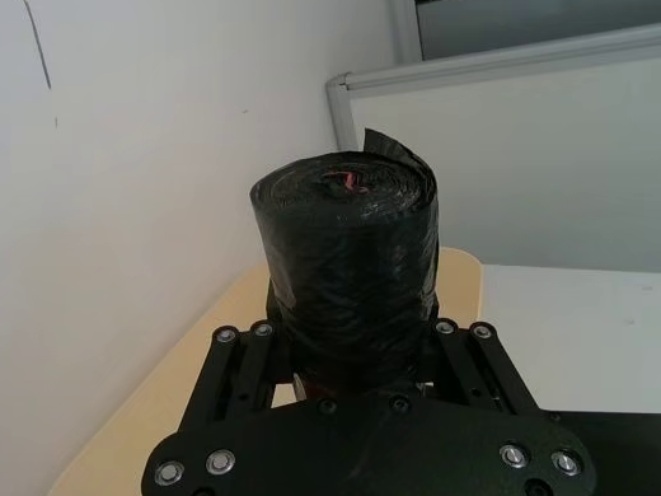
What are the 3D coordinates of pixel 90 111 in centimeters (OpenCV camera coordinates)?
(-18.6, -10.6, 38.7)

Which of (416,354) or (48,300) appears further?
(48,300)

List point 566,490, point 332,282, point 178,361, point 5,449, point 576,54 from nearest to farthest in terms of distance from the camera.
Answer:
point 566,490
point 332,282
point 5,449
point 178,361
point 576,54

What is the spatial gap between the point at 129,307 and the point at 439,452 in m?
0.39

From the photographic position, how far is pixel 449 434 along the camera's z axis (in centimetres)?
11.6

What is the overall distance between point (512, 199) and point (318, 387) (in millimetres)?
649

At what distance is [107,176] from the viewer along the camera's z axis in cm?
40.9

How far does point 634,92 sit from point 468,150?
0.716 feet

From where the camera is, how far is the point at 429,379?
15.5cm

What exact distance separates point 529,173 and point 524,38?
40.1cm

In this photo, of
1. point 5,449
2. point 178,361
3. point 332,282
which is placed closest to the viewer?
point 332,282

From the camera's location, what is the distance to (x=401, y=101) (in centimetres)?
73.4

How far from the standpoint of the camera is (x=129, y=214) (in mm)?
434

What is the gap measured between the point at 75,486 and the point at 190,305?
0.20m

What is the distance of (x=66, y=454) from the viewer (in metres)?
0.40

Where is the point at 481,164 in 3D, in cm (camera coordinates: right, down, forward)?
(22.1, -12.2, 73.0)

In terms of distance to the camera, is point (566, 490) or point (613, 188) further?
point (613, 188)

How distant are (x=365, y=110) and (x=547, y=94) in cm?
25.6

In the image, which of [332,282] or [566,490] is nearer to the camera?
[566,490]

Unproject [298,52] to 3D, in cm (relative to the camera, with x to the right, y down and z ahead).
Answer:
(-4.3, -26.0, 66.5)

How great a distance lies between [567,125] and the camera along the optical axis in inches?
26.11

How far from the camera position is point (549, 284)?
1.933 feet

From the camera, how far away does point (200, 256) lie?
1.722 feet
